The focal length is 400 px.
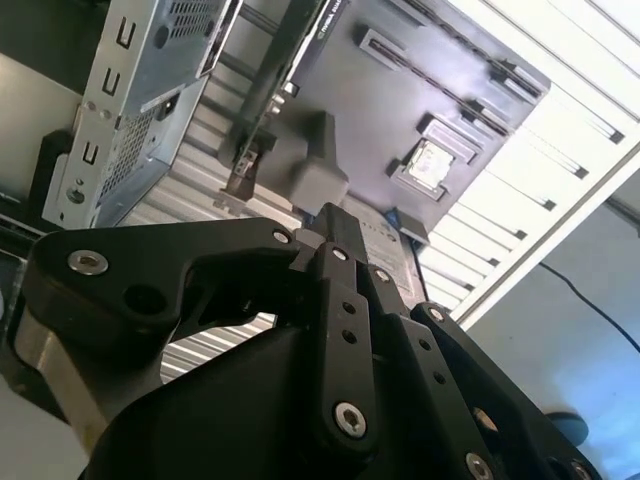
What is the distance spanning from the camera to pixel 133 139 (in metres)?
0.266

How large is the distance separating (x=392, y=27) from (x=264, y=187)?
0.176 metres

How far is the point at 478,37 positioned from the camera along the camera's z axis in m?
0.305

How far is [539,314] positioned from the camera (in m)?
1.470

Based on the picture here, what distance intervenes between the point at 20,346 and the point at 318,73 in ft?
0.976

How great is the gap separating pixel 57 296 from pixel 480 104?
13.51 inches

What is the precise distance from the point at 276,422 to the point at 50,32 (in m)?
0.260

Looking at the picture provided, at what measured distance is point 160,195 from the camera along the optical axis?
38.9 cm

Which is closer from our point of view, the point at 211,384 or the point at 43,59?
the point at 211,384

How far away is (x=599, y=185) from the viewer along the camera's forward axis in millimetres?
380

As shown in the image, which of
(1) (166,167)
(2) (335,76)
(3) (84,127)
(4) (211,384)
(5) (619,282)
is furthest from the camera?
(5) (619,282)

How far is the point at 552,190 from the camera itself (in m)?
0.380

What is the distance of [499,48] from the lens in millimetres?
310

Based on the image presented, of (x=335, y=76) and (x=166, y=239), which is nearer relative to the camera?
(x=166, y=239)

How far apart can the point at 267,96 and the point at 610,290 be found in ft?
4.236

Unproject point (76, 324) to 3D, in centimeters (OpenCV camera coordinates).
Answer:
(-4.0, 1.4, 6.5)

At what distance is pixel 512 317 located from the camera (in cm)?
148.1

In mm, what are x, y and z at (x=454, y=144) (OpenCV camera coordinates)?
(118, -82, 343)

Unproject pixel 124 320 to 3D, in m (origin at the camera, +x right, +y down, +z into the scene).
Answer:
(-0.032, 0.013, 0.064)

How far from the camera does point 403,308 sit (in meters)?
0.114

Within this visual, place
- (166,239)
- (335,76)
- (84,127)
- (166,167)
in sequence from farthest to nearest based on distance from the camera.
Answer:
(166,167) → (335,76) → (84,127) → (166,239)

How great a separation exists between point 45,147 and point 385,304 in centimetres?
18.2

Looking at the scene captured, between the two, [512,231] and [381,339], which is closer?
[381,339]
